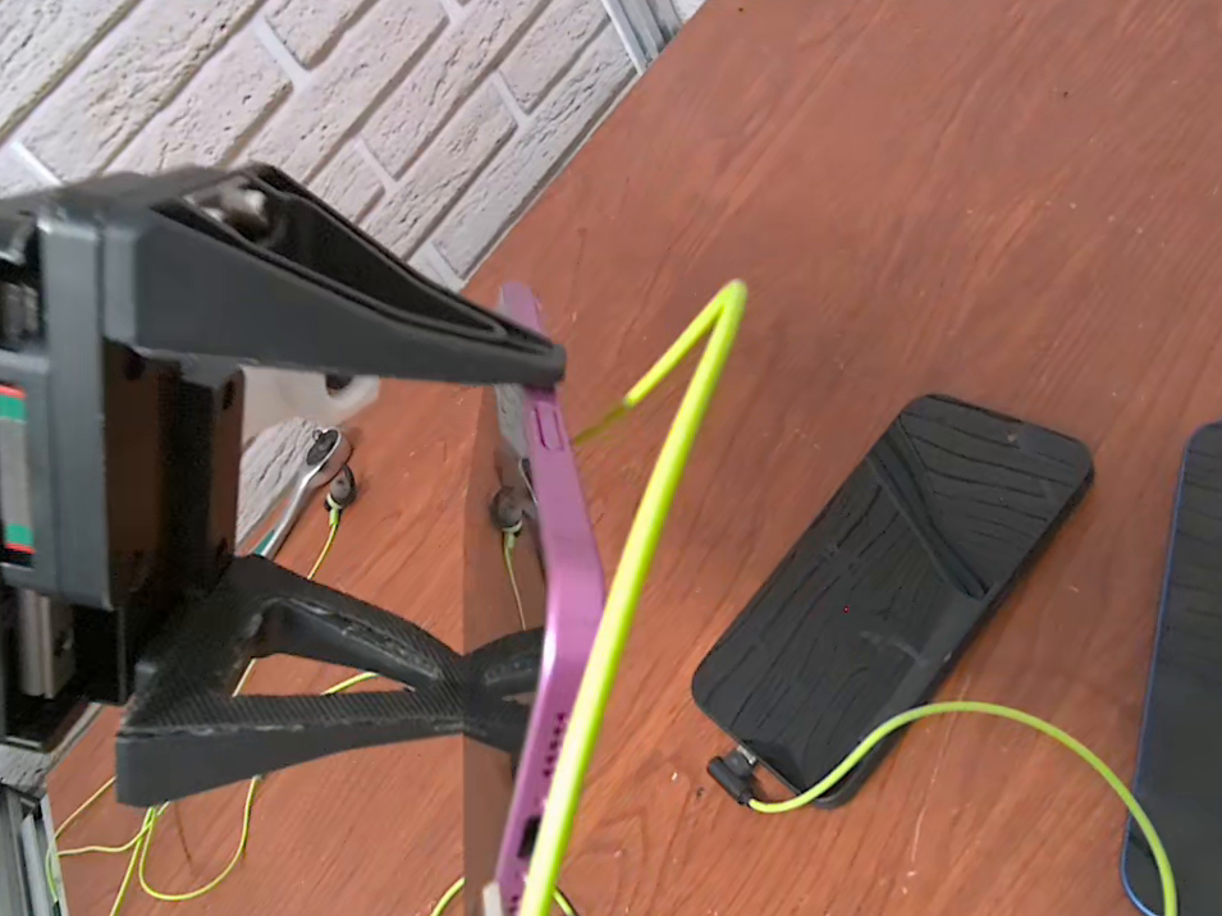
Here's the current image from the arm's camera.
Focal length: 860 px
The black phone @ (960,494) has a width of 67 mm.
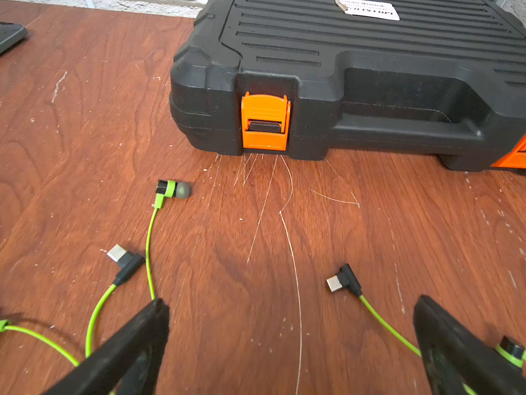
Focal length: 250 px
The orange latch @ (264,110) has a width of 33 mm.
